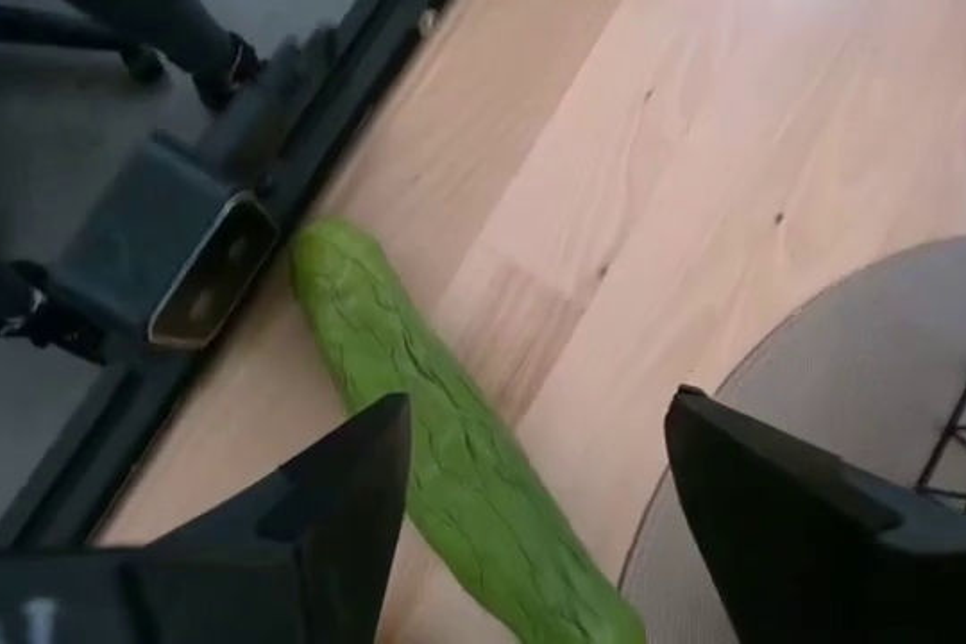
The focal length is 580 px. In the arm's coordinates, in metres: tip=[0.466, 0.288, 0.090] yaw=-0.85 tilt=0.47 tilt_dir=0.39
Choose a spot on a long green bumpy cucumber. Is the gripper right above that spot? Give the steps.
Long green bumpy cucumber: at (433, 455)
Spot straight below the gripper: (494, 402)
Gap right in the image ~ -0.018 m
Gap up in the image ~ -0.013 m
Image right, in the arm's axes = (cos(yaw), sin(yaw)) = (cos(-0.85), sin(-0.85)) = (0.660, -0.751)
Image up, in the arm's axes = (-sin(yaw), cos(yaw)) = (0.751, 0.660)
Move = gap right * image right + gap up * image up = -0.018 * (0.660, -0.751) + (-0.013) * (0.751, 0.660) = (-0.022, 0.005) m
Goal = tip + move = (0.466, 0.288) + (-0.022, 0.005) = (0.444, 0.293) m
Length of the move = sqrt((-0.022)**2 + 0.005**2) = 0.023 m
Lined up (within 0.02 m)? 0.023 >= 0.02, so no
